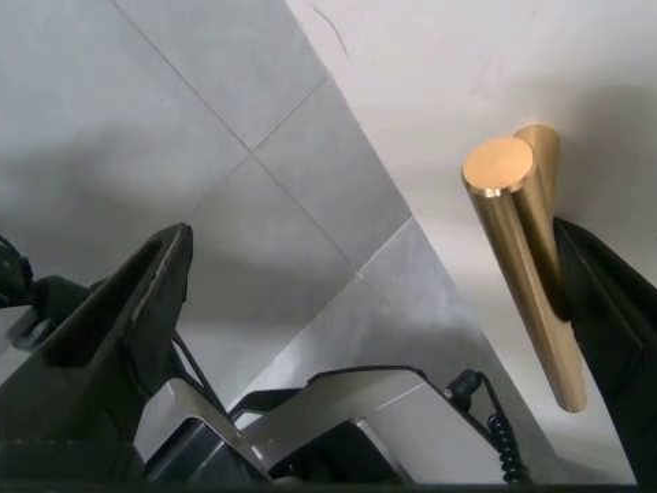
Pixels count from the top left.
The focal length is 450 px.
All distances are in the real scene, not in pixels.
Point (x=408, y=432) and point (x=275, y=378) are 19 inches apart.
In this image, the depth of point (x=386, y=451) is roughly 26 inches.
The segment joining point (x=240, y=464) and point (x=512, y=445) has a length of 17 inches.
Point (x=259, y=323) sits 38 inches from the camera.
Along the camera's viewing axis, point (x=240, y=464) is 16 inches out.
